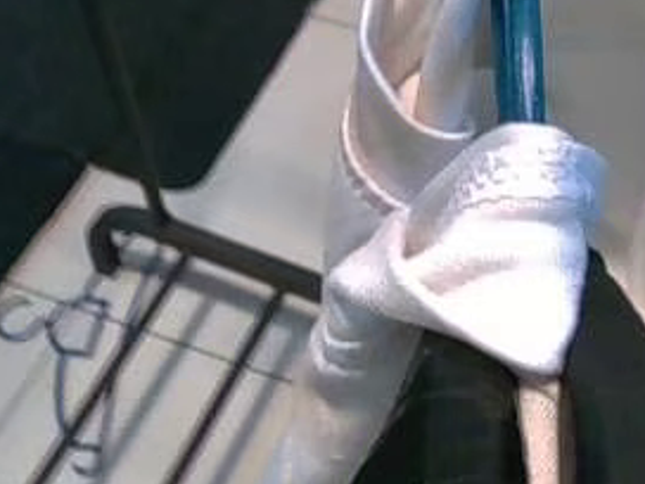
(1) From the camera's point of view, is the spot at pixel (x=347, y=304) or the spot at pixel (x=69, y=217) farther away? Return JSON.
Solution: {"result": "spot at pixel (x=69, y=217)"}
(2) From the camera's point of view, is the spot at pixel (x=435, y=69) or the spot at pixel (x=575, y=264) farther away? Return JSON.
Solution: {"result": "spot at pixel (x=435, y=69)"}
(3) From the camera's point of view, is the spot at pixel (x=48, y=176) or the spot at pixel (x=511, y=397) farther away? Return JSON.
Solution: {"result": "spot at pixel (x=48, y=176)"}
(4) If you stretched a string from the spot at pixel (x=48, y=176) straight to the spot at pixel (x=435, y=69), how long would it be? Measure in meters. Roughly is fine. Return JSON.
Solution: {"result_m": 1.08}
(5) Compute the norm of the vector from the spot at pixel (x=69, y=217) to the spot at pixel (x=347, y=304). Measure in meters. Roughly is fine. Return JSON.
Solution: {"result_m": 1.06}
